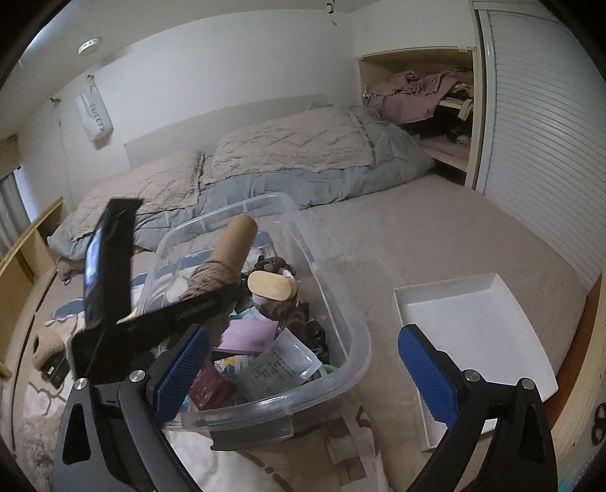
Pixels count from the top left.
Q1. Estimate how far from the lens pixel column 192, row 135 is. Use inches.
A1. 38.9

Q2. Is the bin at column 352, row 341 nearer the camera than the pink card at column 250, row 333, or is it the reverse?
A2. bin

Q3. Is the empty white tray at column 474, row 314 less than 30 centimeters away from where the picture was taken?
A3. No

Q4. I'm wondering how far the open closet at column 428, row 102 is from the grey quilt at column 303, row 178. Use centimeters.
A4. 67.7

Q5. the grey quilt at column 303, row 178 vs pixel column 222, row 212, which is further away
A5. grey quilt at column 303, row 178

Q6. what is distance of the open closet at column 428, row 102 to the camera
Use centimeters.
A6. 74.9

